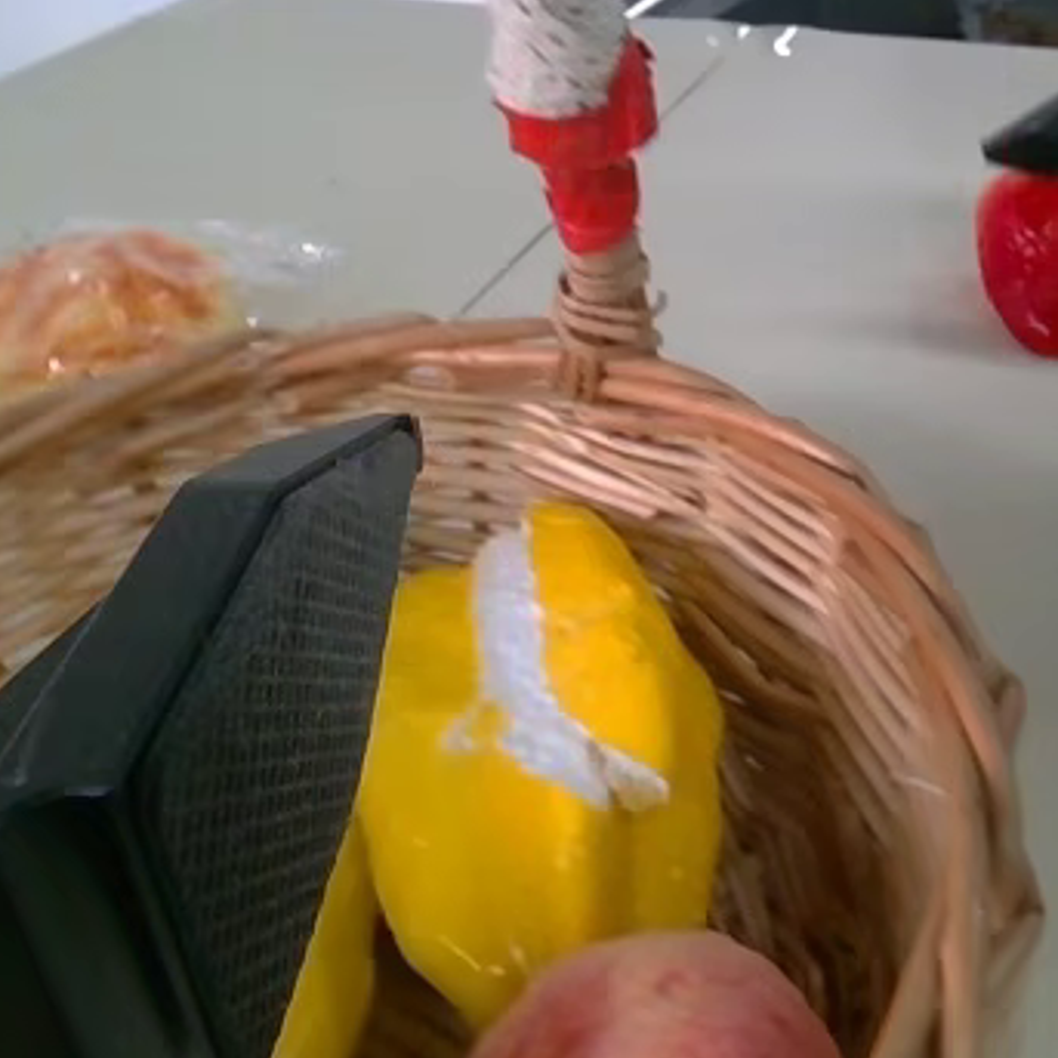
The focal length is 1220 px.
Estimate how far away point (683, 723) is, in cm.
20.6
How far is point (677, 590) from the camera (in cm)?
24.3
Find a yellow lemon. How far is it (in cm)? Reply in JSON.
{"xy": [550, 772], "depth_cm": 19.6}
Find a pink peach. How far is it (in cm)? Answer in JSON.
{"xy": [661, 1034], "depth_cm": 14.8}
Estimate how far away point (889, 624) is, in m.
0.19
